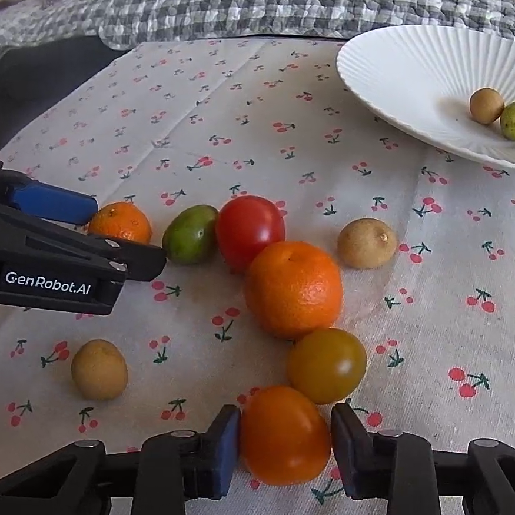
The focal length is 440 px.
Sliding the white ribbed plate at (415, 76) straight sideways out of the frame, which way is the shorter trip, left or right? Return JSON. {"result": "right"}
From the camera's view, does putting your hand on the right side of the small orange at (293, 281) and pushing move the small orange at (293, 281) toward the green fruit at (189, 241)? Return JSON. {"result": "yes"}
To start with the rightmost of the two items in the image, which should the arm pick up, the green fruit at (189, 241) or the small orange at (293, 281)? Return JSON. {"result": "the small orange"}
